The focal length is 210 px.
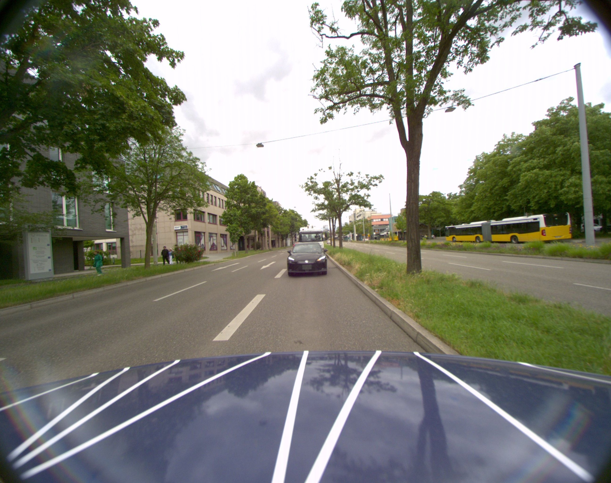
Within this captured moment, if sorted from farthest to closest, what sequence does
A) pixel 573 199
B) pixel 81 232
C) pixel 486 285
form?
pixel 573 199 → pixel 81 232 → pixel 486 285

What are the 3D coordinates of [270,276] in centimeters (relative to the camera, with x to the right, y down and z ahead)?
(-179, 162, 1058)

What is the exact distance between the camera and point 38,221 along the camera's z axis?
11.6 meters

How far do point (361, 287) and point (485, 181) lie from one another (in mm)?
42611

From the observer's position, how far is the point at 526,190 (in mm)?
25950

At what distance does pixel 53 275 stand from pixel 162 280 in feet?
22.8

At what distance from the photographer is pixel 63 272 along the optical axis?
16.9 m

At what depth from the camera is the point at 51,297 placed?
6688 millimetres

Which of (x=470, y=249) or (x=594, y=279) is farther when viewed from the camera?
(x=470, y=249)

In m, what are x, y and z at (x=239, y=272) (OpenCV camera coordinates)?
(-3.97, 1.67, 12.69)

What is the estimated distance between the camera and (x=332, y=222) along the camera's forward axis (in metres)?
35.9

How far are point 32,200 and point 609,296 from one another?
92.1ft

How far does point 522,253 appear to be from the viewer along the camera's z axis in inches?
590

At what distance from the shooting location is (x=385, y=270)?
9.17 m

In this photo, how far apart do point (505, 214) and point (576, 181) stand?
1186cm

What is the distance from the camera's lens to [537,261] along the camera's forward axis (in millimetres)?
13351

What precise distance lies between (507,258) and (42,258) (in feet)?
95.1

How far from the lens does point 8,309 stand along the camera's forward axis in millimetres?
5602

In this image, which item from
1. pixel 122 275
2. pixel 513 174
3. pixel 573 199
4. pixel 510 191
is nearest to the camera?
pixel 122 275

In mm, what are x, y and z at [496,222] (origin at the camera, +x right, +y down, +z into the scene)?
(26550, -3002, 30091)

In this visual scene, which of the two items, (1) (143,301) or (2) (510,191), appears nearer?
(1) (143,301)

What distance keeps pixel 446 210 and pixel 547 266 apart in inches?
1969

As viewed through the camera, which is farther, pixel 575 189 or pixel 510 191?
pixel 510 191
